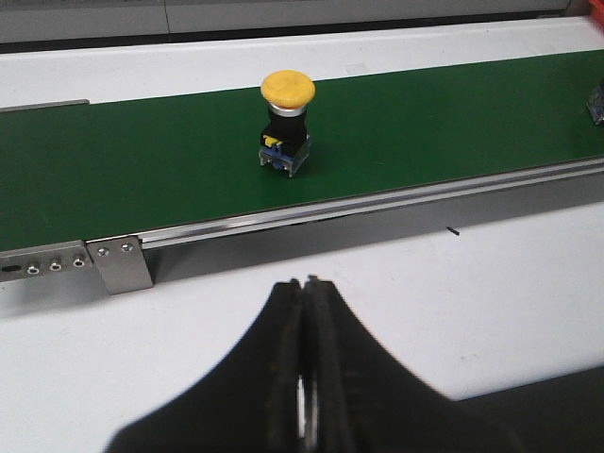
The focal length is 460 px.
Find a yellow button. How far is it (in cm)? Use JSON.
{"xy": [288, 89], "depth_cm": 31.7}
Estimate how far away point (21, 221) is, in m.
0.327
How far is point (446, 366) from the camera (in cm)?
35.1
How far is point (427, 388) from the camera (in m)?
0.071
